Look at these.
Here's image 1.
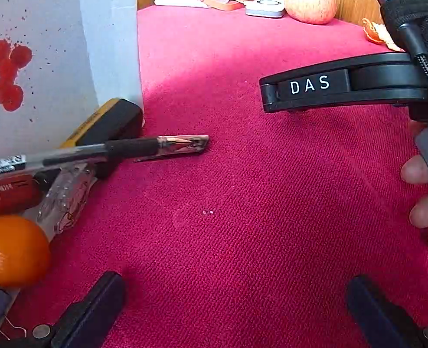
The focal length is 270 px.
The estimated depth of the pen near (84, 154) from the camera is 4.5 in.
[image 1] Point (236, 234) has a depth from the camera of 4.9 in.
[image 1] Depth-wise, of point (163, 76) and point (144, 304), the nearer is point (144, 304).
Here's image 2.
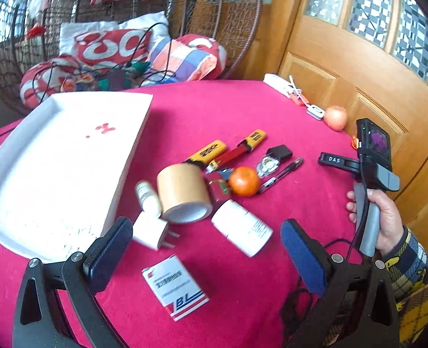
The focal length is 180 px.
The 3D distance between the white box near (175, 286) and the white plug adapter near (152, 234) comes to 2.1 in.
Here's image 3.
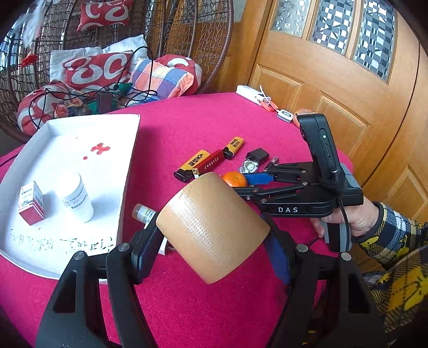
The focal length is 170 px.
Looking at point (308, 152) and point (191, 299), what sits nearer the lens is point (191, 299).
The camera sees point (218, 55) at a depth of 22.3 in.
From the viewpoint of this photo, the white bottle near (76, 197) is 5.1 in away.
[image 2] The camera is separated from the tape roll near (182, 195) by 6.5 in.
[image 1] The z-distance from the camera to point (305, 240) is 4.7 in.
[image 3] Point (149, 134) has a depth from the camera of 12.7 in.
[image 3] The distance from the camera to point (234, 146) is 12.9 in.
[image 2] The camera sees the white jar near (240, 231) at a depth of 6.7 in.
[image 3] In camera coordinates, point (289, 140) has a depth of 17.2 in.
